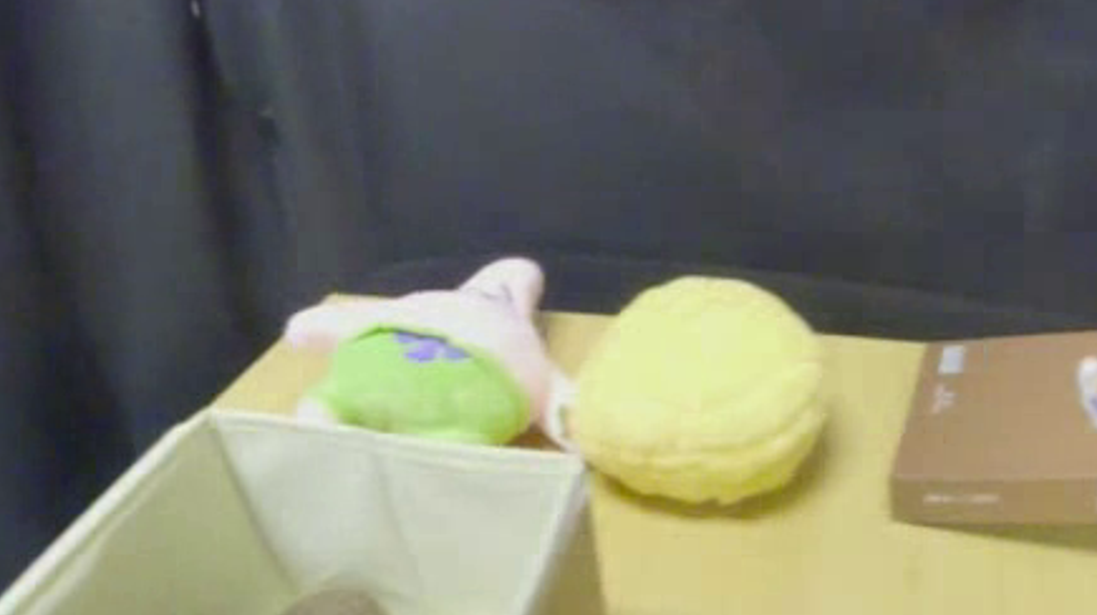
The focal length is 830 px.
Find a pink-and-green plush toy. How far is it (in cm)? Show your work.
Location: (437, 374)
Edges: (319, 384), (543, 343)
Size in the image = sqrt((543 - 319)**2 + (384 - 343)**2) = 228 px
Physical size ~ 15.6 cm
Depth = focal length * physical size / size in the image = 830 * 15.6 / 228 = 56.8 cm
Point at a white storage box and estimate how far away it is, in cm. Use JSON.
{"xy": [268, 505], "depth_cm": 39.3}
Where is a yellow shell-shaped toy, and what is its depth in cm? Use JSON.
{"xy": [694, 404], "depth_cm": 46.1}
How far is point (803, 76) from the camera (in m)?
0.666
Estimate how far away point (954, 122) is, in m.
0.627
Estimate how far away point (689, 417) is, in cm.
45.9
